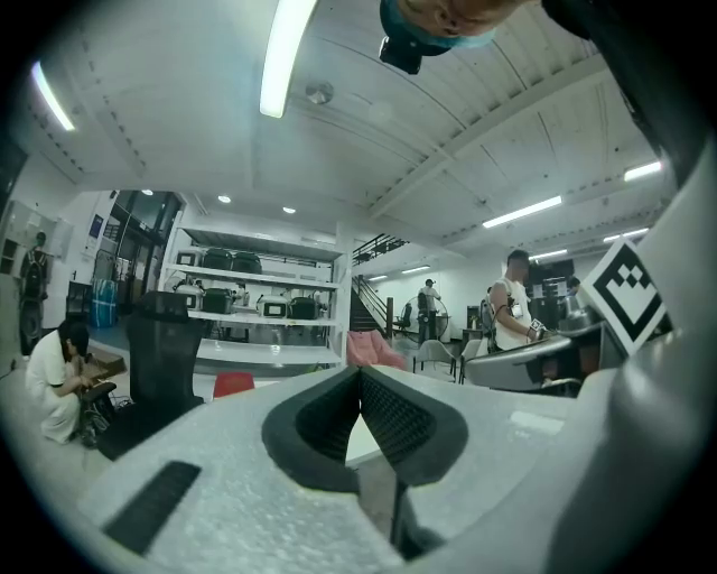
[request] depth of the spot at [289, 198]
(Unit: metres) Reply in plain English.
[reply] Relative to the camera, the spot at [289, 198] sits at a depth of 2.32 m.
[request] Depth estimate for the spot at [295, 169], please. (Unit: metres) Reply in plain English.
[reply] Relative to the camera, the spot at [295, 169] sits at a depth of 1.95 m.
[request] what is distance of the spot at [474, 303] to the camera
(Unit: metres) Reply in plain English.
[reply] From where the picture was taken, the spot at [474, 303] is about 4.20 m away.
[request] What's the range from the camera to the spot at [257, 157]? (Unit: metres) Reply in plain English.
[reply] Measured from the camera, the spot at [257, 157] is 1.64 m away.
